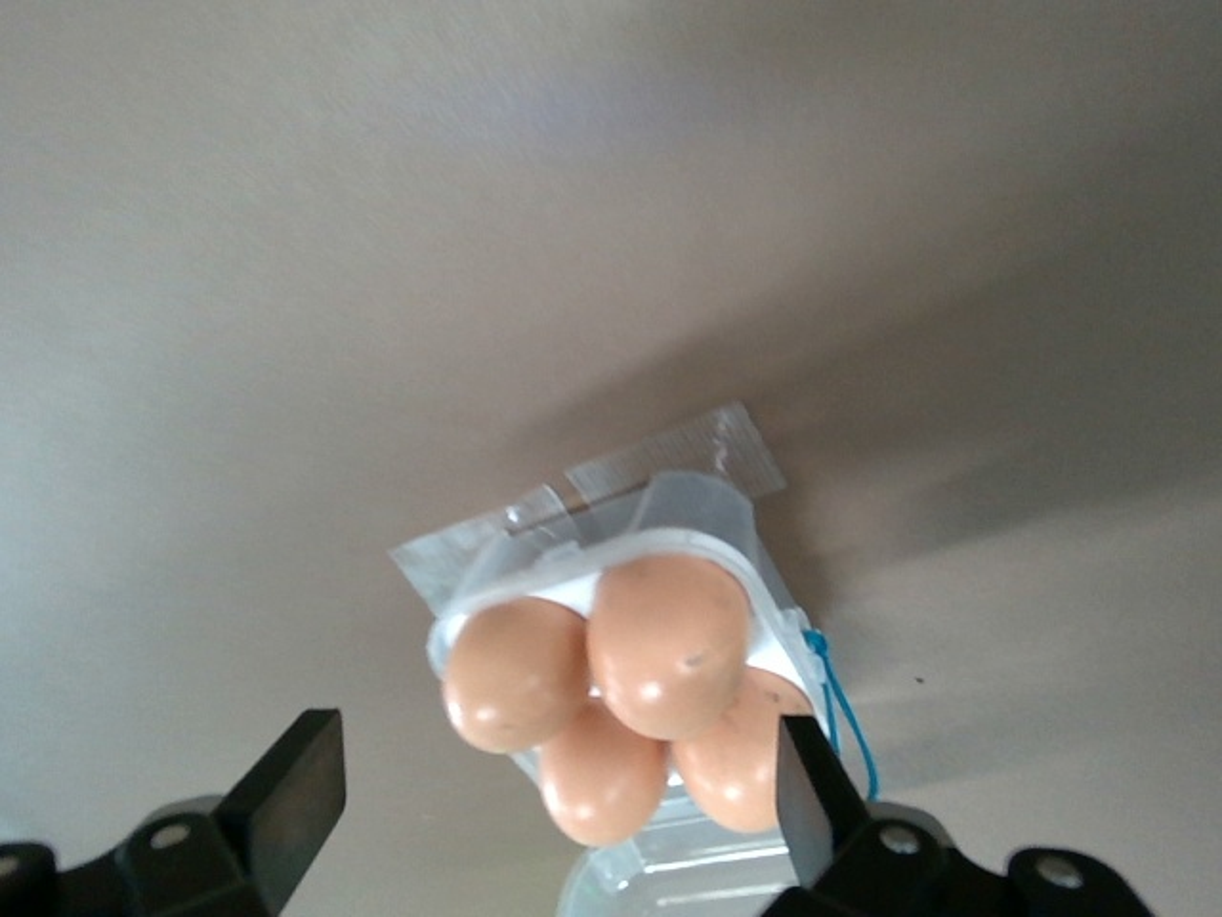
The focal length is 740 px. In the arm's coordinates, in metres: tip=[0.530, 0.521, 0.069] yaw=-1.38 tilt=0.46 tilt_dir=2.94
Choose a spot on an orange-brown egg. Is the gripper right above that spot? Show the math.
Orange-brown egg: at (516, 686)
Going straight down, the gripper lands at: (588, 655)
Gap right in the picture ~ -0.015 m
Gap up in the picture ~ -0.001 m
Picture right, in the arm's axes = (cos(yaw), sin(yaw)) = (cos(-1.38), sin(-1.38)) = (0.190, -0.982)
Picture up, in the arm's axes = (-sin(yaw), cos(yaw)) = (0.982, 0.190)
Move = gap right * picture right + gap up * picture up = -0.015 * (0.190, -0.982) + (-0.001) * (0.982, 0.190) = (-0.004, 0.015) m
New position = tip + move = (0.530, 0.521) + (-0.004, 0.015) = (0.526, 0.536) m
Length of the move = sqrt((-0.004)**2 + 0.015**2) = 0.016 m
Lined up (within 0.02 m)? 0.016 < 0.02, so yes
